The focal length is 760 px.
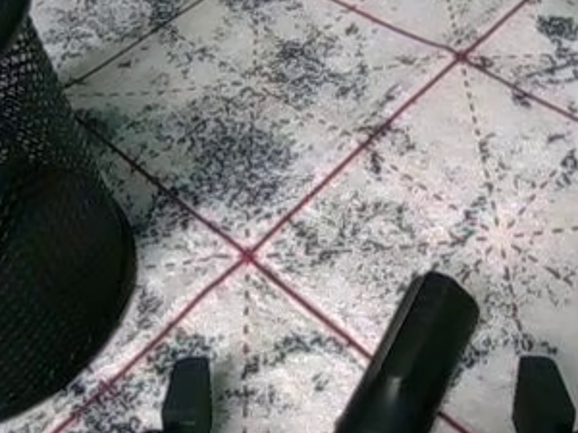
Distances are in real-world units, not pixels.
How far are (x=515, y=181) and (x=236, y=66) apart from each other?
0.10m

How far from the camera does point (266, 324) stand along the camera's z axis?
204 mm

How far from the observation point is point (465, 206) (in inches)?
8.59

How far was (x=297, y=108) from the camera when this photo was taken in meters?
0.25

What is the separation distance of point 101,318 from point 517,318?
0.11 metres

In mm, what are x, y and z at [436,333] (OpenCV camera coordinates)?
(35, 27, 179)

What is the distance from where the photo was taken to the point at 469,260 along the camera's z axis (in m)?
0.21

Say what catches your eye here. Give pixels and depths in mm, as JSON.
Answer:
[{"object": "marker", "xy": [395, 383], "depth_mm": 172}]

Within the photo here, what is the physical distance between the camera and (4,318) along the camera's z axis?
175 mm

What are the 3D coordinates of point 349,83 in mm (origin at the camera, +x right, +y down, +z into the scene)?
(21, -45, 252)

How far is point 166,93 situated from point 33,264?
10.1 centimetres

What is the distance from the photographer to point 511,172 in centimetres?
22.3

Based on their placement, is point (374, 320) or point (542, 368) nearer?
point (542, 368)

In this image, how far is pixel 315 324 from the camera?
0.20 metres

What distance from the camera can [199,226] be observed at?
8.86 inches

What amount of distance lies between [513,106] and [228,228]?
0.10 meters

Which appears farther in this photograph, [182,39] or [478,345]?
[182,39]

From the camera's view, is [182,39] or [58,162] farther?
[182,39]
